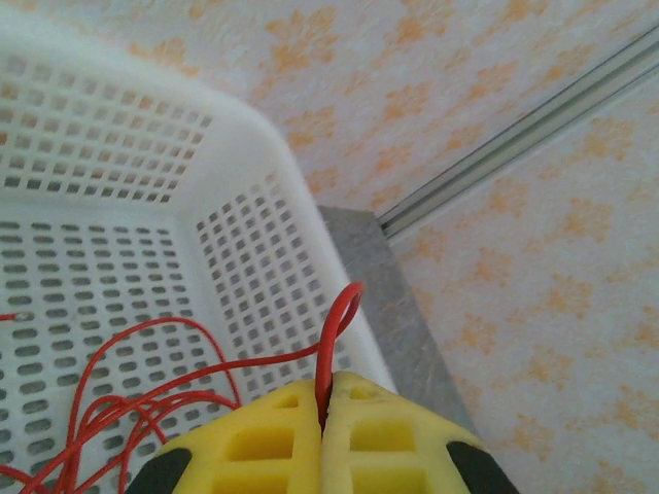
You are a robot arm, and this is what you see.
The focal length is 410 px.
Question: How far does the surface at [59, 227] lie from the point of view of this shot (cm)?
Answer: 24.9

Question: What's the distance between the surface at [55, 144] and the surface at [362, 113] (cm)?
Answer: 23.9

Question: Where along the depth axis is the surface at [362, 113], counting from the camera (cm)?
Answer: 36.3

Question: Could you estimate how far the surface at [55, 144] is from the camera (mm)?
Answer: 227

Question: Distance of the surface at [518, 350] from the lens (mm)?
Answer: 522

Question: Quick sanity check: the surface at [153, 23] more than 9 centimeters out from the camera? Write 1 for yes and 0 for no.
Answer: 1

